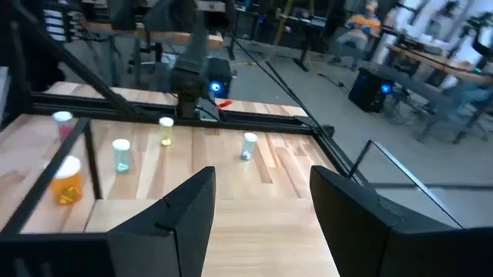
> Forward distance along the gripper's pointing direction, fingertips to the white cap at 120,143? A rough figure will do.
I'd say 32 centimeters.
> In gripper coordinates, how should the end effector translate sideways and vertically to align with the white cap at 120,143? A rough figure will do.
Move the gripper 23 centimeters left and 11 centimeters down.
